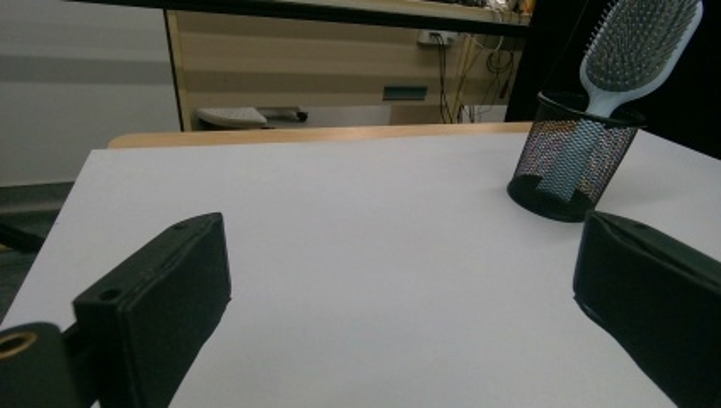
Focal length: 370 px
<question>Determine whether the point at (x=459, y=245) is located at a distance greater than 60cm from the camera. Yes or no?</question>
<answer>no</answer>
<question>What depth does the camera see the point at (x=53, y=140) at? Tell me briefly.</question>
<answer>Approximately 116.9cm.</answer>
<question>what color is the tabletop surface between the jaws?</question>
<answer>The tabletop surface is white.</answer>
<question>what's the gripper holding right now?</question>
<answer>nothing, jaws are open</answer>
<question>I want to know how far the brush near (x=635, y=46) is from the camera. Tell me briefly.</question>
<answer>31.8cm.</answer>
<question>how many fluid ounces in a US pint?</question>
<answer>A US pint is 16 US fluid ounces.</answer>
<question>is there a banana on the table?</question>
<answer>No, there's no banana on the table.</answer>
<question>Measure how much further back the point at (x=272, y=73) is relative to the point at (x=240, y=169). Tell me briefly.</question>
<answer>Something like 101.4cm.</answer>
